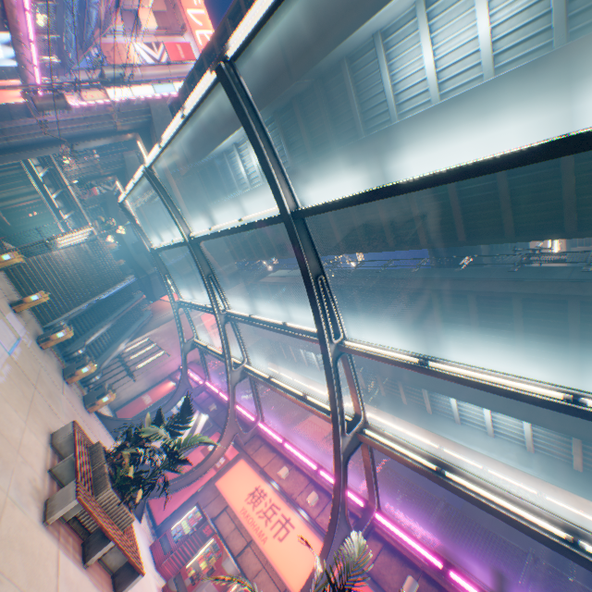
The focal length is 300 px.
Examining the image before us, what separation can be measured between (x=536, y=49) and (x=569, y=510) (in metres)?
18.3

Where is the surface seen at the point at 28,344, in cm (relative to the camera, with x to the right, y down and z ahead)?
(-1080, 196, 1194)

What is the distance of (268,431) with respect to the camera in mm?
14219

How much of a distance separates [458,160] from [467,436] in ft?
48.7

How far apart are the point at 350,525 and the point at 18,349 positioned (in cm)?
1241

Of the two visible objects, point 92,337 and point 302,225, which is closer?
point 302,225

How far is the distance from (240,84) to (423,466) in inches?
370

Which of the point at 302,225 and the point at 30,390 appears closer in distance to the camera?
the point at 302,225

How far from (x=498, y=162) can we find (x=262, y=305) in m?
28.1

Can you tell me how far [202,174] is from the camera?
1049 inches

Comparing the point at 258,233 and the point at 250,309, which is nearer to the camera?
the point at 258,233

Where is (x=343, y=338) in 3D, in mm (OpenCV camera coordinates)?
(1303, 1151, 8094)

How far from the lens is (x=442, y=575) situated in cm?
748

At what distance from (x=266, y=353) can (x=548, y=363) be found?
2497 cm

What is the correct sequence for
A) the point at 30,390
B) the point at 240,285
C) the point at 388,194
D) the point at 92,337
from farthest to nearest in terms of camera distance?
the point at 240,285 > the point at 92,337 > the point at 30,390 > the point at 388,194

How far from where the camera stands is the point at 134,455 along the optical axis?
8297mm

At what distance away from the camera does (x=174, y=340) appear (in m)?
26.5

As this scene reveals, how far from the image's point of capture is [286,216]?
266 inches

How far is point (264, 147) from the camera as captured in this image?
20.5 ft

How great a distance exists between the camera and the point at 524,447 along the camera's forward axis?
15.2 metres

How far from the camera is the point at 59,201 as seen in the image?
86.7ft

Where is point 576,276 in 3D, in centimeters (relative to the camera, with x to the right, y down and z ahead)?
(1111, -79, 1171)

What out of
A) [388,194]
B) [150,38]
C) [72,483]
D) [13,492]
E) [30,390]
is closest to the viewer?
[388,194]
